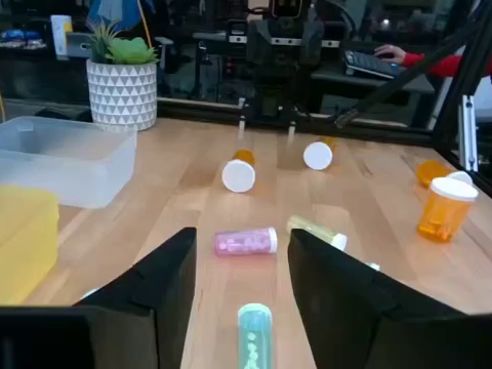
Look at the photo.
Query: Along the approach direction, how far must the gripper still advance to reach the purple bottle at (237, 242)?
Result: 8 inches
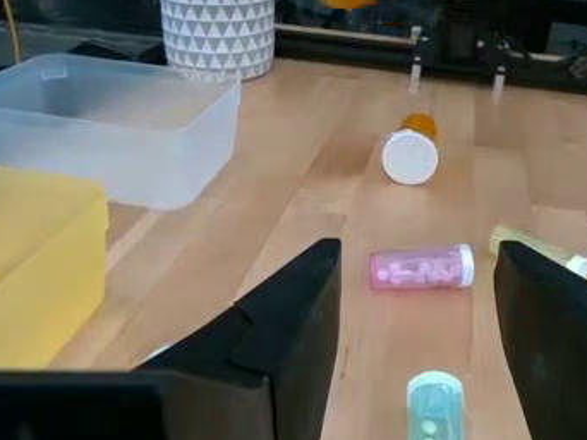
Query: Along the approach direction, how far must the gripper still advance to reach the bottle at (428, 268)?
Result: 8 inches
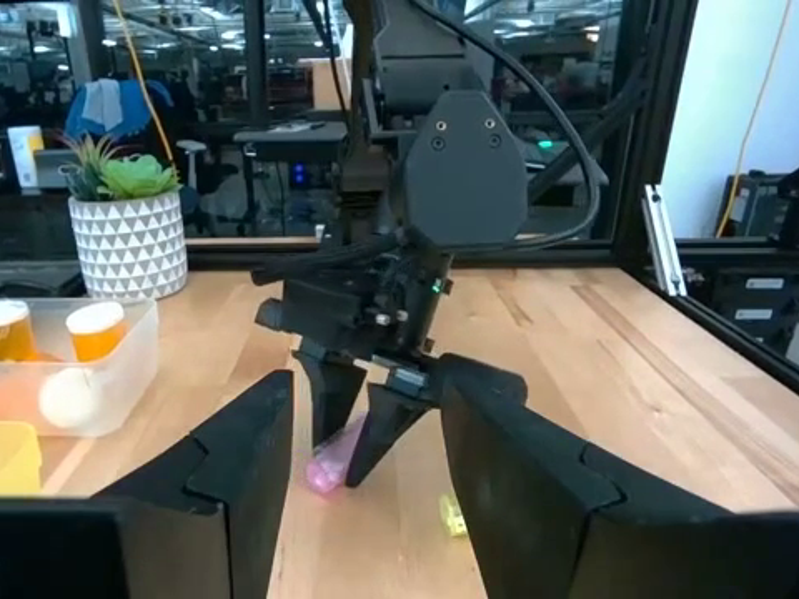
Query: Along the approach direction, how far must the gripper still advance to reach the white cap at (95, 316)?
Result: 13 inches
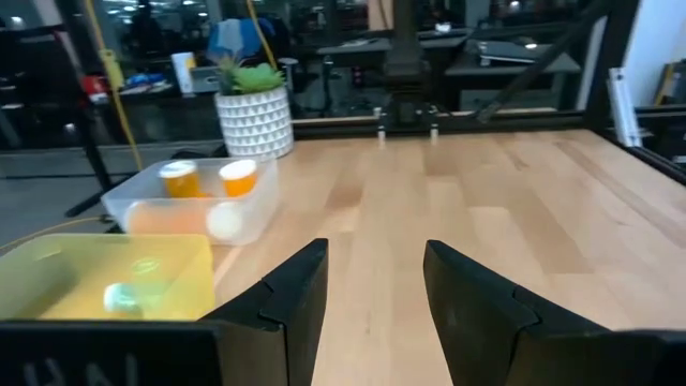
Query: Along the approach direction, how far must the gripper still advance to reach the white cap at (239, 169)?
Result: 13 inches
